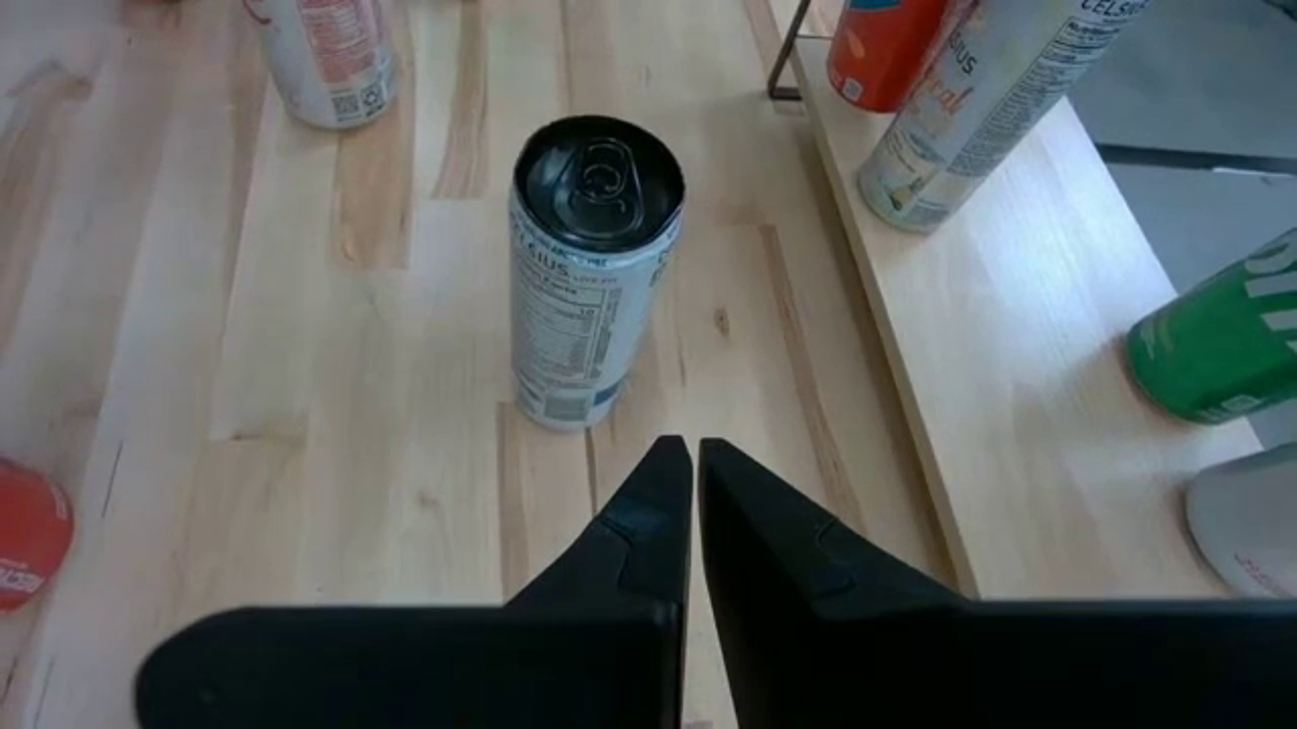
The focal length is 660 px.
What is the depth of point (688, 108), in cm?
45.1
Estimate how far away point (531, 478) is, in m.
0.32
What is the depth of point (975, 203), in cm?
39.2
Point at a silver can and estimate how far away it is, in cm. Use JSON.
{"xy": [327, 41], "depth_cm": 33.8}
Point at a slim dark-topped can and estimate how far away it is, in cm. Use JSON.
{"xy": [596, 201], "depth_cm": 20.5}
